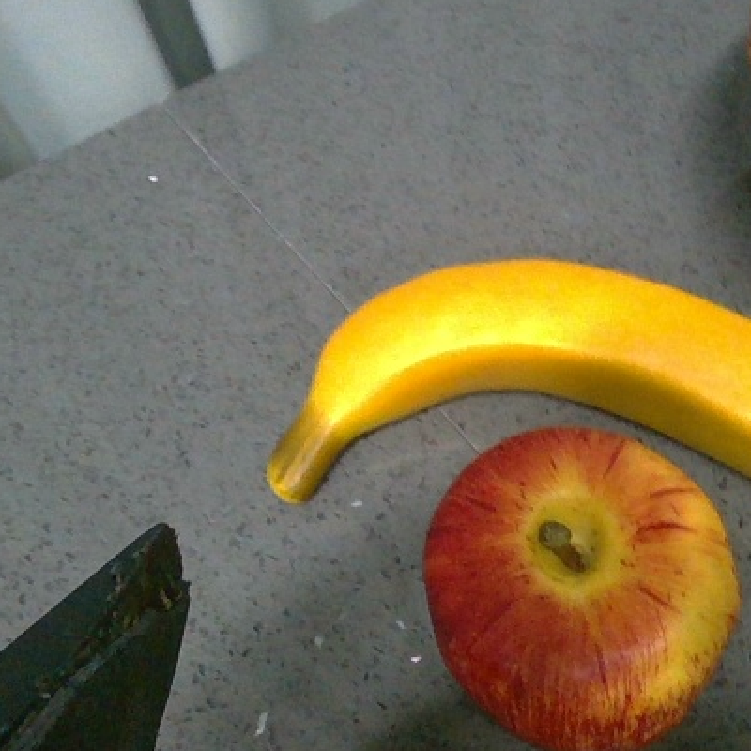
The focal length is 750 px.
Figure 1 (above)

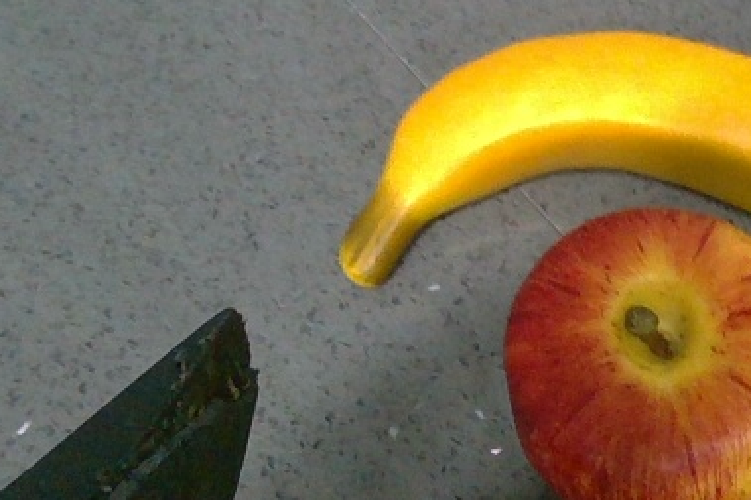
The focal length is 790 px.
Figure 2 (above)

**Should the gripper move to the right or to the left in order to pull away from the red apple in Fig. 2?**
Left.

